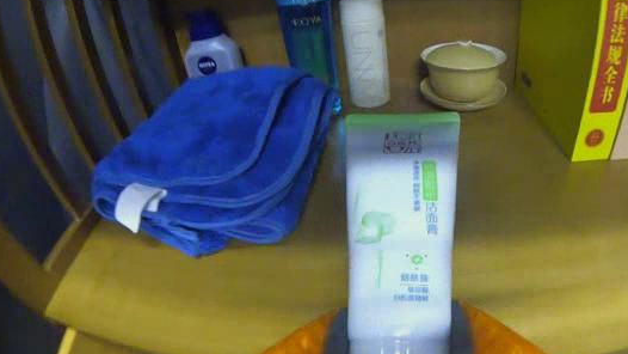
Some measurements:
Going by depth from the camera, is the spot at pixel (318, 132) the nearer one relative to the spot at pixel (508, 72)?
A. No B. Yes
B.
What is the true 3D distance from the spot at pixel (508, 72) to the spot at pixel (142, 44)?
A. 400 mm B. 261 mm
A.
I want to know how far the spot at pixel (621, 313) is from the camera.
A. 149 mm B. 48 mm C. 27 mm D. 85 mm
A.
